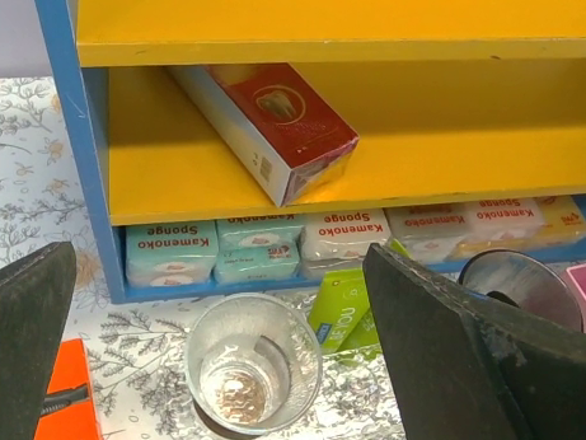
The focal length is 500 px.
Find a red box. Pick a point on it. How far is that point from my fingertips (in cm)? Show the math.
Where the fingertips would meet: pixel (220, 255), depth ~ 14.9 cm
Red box: pixel (267, 127), depth ~ 30.0 cm
Ahead = object depth - fingertip depth = 30.0 - 14.9 = 15.1 cm
Right of the fingertips ~ 2.7 cm
Down from the fingertips ~ -5.8 cm
Straight-line distance = sqrt(ahead**2 + right**2 + down**2) = sqrt(15.1**2 + 2.7**2 + (-5.8)**2) = 16.4 cm
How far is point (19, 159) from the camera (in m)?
0.49
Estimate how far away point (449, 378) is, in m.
0.10
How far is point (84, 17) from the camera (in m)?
0.20
